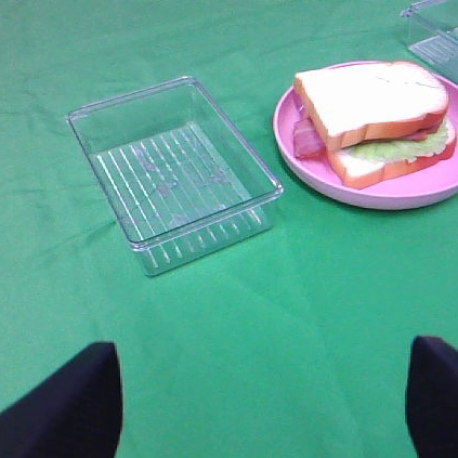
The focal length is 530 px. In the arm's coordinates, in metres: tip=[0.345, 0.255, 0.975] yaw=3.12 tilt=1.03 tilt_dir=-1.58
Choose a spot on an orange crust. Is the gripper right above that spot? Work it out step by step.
Orange crust: at (392, 129)
Spot straight below the gripper: below the image
Gap right in the image ≈ 0.122 m
Gap up in the image ≈ 0.330 m
Image right, in the arm's axes = (cos(yaw), sin(yaw)) = (cos(3.12), sin(3.12)) = (-1.000, 0.022)
Image up, in the arm's axes = (-sin(yaw), cos(yaw)) = (-0.022, -1.000)
Move = gap right × image right + gap up × image up = 0.122 × (-1.000, 0.022) + 0.330 × (-0.022, -1.000) = (-0.129, -0.327) m
New position = tip + move = (0.345, 0.255) + (-0.129, -0.327) = (0.216, -0.072) m
Distance to move = √((-0.129)² + (-0.327)²) = 0.352 m
Lined up (within 0.02 m)? 0.352 ≥ 0.02, so no
